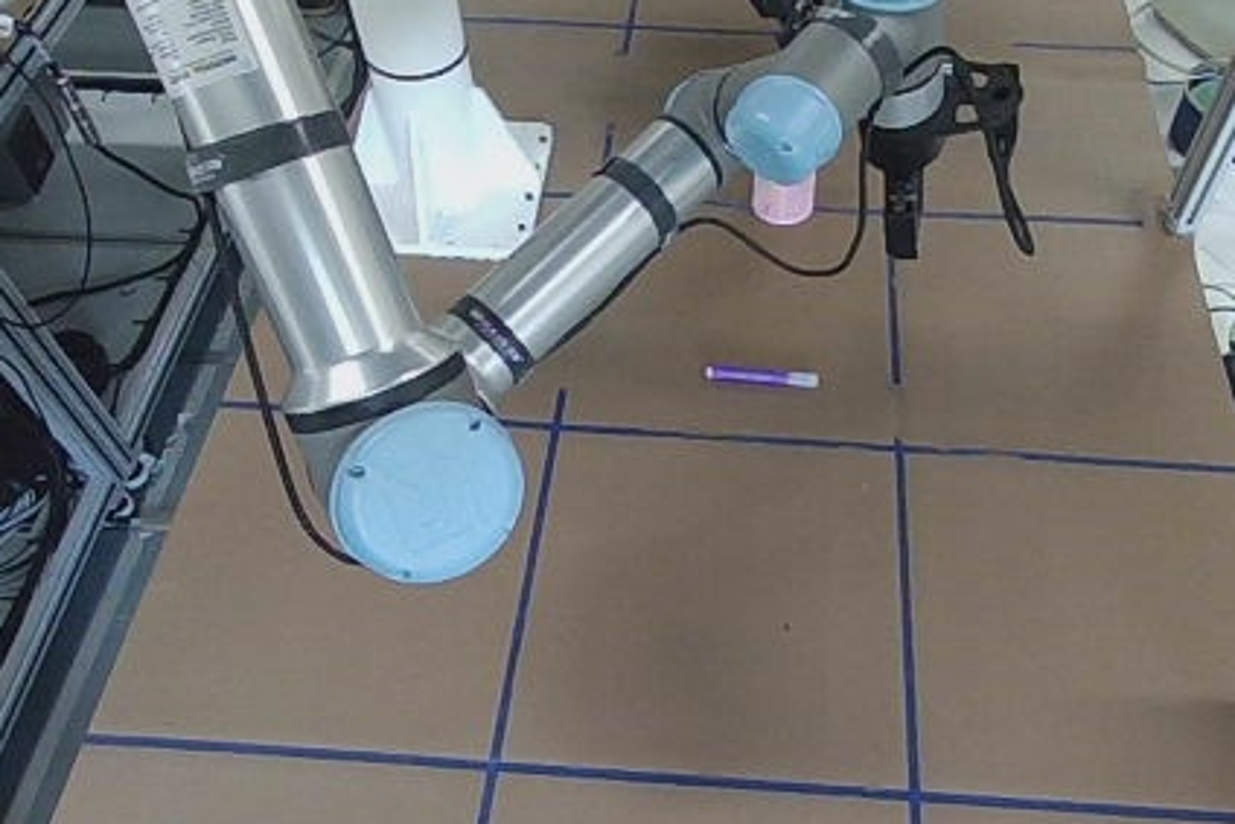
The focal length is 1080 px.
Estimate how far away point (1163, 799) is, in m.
1.01
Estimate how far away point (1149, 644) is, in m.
1.09
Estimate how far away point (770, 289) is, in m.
1.39
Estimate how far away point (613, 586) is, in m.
1.14
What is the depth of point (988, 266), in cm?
140.2
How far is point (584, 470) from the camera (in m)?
1.22
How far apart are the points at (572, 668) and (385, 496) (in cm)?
48.9
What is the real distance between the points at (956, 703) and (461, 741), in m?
0.48
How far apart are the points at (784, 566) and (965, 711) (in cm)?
23.6
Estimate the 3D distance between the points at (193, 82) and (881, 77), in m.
0.46
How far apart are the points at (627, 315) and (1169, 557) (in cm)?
69.1
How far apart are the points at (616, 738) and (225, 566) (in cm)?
46.5
